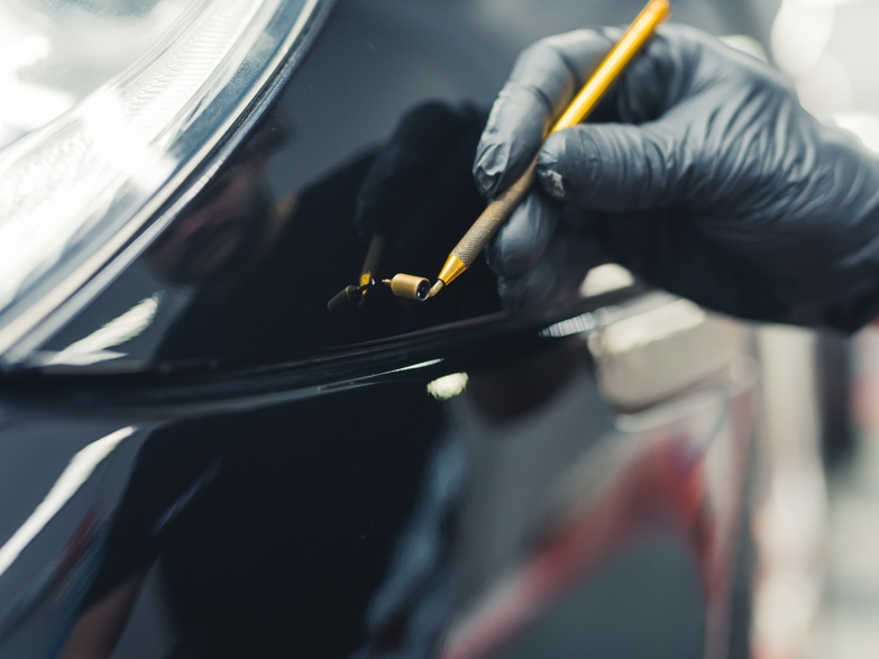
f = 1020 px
Operator: How far off is the black nitrile glove at [696, 186] from whoever took this picture? Roughly is fine.
Robot: 15 inches
Operator: Between the black nitrile glove at [696, 186] and the gold touch-up pen at [530, 173], how far is it? Roughly is fine.
Robot: 3 inches
Operator: Tell me the distance from the camera to the surface at [47, 439]. Roughly is fine.
Robot: 10 inches
Operator: How far is it from the surface at [428, 450] over to the surface at [262, 7]? Roughly is fine.
Robot: 5 inches
